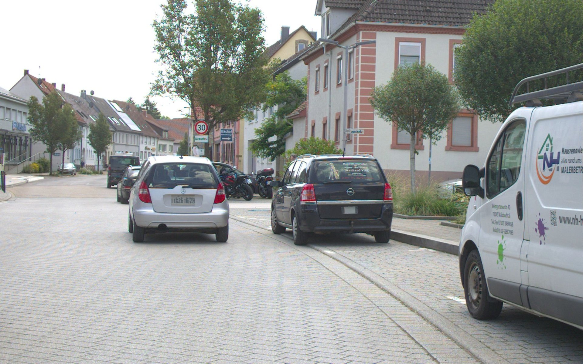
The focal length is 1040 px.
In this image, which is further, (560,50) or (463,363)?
(560,50)

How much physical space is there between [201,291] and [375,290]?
6.66 feet

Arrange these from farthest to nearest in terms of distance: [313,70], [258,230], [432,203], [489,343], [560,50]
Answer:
[313,70] > [432,203] > [258,230] > [560,50] > [489,343]

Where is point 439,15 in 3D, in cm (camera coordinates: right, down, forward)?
(612, -663, 4250)

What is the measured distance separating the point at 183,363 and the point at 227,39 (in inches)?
1426

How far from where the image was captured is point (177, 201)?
715 inches

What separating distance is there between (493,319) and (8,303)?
514cm

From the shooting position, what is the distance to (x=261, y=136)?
74.5 meters

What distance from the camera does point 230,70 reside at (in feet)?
139

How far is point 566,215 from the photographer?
7.54 metres

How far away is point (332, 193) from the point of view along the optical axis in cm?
1791

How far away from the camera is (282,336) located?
8997 mm

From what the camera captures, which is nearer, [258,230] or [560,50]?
[560,50]

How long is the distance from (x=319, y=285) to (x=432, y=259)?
3.48 metres

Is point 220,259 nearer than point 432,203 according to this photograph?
Yes

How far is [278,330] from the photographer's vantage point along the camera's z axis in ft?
30.5

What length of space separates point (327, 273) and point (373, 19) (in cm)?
2901

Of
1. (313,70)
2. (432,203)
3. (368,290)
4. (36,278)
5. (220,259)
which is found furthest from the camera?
(313,70)

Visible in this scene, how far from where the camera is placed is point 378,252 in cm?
1679

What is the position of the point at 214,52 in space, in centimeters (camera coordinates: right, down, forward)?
(-307, -514, 4279)

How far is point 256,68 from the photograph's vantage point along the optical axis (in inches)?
1733

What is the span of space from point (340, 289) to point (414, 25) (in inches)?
1215

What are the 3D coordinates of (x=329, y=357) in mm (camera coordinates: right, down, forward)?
(313, 1385, 8105)
